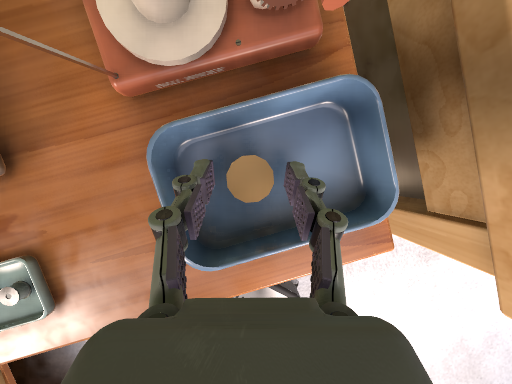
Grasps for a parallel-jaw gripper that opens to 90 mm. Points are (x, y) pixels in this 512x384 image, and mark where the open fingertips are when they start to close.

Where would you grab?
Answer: [[219, 191], [279, 164]]

